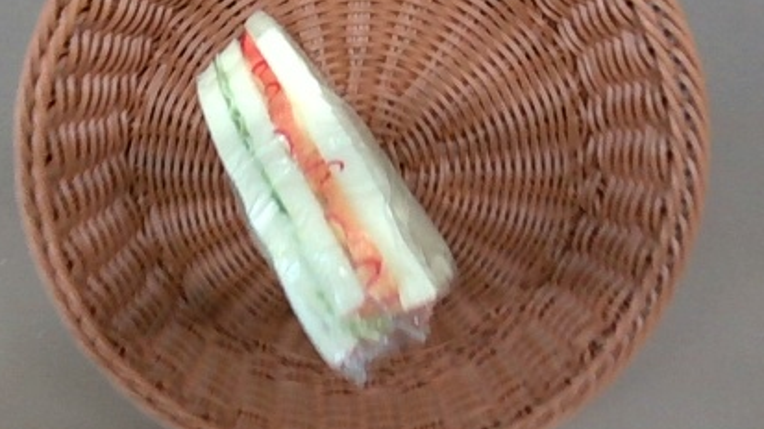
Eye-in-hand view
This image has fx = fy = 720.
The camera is 35.2 centimetres above the tabletop.
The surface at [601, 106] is 2.4 centimetres above the tabletop.
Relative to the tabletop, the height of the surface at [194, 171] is 1.8 centimetres.
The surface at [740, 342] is 0.0 centimetres above the tabletop.
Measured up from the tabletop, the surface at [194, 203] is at 1.5 centimetres.
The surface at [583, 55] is 2.1 centimetres above the tabletop.
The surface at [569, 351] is 4.6 centimetres above the tabletop.
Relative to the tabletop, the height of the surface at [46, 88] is 5.7 centimetres.
